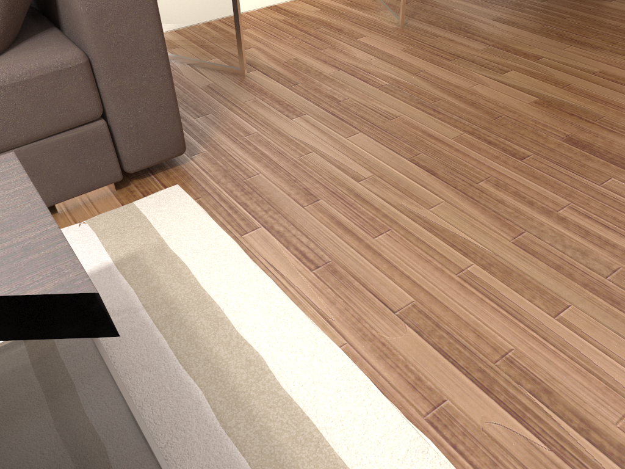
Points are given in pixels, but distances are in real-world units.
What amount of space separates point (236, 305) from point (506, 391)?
76 cm

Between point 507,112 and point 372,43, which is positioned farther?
point 372,43

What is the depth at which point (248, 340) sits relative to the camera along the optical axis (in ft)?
4.87

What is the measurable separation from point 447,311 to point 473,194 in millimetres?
600

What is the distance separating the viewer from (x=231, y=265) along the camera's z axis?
1716 mm

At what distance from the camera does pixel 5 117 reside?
166 cm

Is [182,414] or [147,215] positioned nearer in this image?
[182,414]

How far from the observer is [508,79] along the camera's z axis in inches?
107

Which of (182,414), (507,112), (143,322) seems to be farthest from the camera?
(507,112)

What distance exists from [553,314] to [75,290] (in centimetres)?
127

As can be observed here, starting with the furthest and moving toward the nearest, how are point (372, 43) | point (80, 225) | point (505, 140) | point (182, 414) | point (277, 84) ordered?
point (372, 43)
point (277, 84)
point (505, 140)
point (80, 225)
point (182, 414)

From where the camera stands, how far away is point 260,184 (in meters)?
2.07

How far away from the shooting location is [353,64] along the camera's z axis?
292 cm

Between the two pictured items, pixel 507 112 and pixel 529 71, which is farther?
pixel 529 71

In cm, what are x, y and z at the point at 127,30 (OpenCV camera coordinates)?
(-60, -66, 176)

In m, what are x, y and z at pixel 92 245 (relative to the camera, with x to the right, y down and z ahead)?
(-0.74, 0.04, 1.81)

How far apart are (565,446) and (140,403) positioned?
1.01 metres

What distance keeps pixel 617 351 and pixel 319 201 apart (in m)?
1.04

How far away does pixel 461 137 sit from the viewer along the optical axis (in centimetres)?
230

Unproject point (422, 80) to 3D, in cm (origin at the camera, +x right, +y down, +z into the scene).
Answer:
(56, -78, 275)

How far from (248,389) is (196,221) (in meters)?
0.73

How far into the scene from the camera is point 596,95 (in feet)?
8.42

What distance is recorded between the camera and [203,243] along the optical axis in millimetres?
1805
